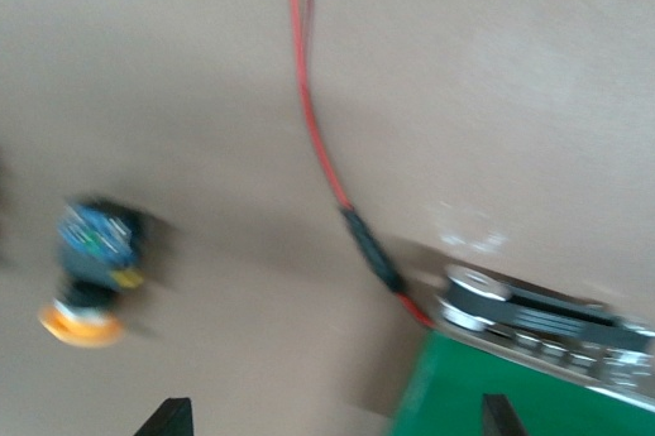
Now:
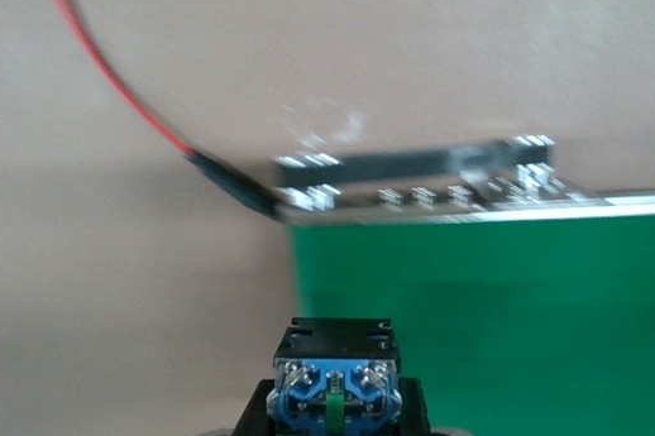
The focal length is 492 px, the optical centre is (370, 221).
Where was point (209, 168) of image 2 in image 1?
[357, 227]
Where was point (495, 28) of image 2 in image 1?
[642, 215]
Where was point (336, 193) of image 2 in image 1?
[487, 324]
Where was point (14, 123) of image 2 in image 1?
[202, 116]
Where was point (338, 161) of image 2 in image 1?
[502, 297]
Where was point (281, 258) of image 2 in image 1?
[378, 320]
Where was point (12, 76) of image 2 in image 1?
[220, 78]
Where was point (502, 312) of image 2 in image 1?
out of view
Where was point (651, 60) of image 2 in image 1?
out of view
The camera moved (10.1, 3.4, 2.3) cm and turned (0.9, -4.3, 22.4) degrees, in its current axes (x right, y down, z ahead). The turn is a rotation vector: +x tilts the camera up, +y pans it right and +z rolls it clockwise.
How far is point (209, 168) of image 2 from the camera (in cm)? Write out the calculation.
Same point in image 1: (357, 227)
Lens distortion: small
With the camera's turn undone = (357, 227) rotated by (-0.9, 4.3, -22.4) degrees = (398, 232)
Shift in x = 398 − 209 = 189 px
Pixels from centre = 398 − 370 = 28 px
Depth = (focal length × move right − pixels from centre × move ahead) ÷ shift = (492 × 10.1 − 28 × 2.3) ÷ 189 = (4969.2 − 64.4) ÷ 189 = 4904.8 ÷ 189 = 26.0 cm
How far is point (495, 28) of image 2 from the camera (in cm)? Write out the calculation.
Same point in image 1: (642, 215)
Lens distortion: small
With the camera's turn undone = (642, 215) rotated by (-0.9, 4.3, -22.4) degrees = (668, 107)
Shift in x = 668 − 495 = 173 px
Pixels from centre = 668 − 370 = 298 px
Depth = (focal length × move right − pixels from centre × move ahead) ÷ shift = (492 × 10.1 − 298 × 2.3) ÷ 173 = (4969.2 − 685.4) ÷ 173 = 4283.8 ÷ 173 = 24.8 cm
